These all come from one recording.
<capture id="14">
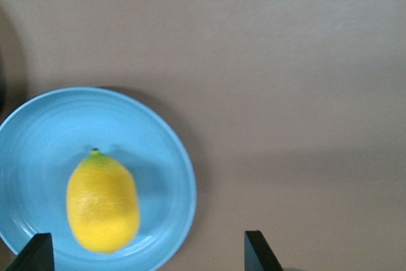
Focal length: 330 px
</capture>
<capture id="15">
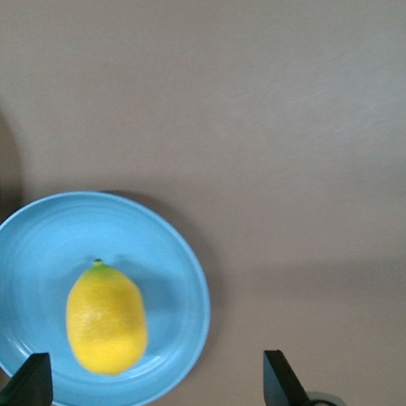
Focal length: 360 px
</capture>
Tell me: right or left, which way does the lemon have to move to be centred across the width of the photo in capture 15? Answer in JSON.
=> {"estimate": "right"}
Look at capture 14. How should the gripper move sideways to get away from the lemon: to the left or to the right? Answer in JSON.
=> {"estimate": "right"}
